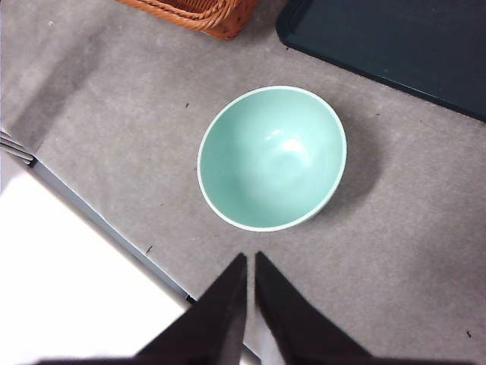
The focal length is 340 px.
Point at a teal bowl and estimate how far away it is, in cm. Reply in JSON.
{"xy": [272, 155], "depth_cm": 32.1}
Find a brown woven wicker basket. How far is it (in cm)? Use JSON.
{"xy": [220, 18], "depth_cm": 32.2}
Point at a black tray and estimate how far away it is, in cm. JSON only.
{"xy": [422, 47], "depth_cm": 30.3}
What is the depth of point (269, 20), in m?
0.37
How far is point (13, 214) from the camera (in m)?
0.41
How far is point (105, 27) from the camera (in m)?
0.46
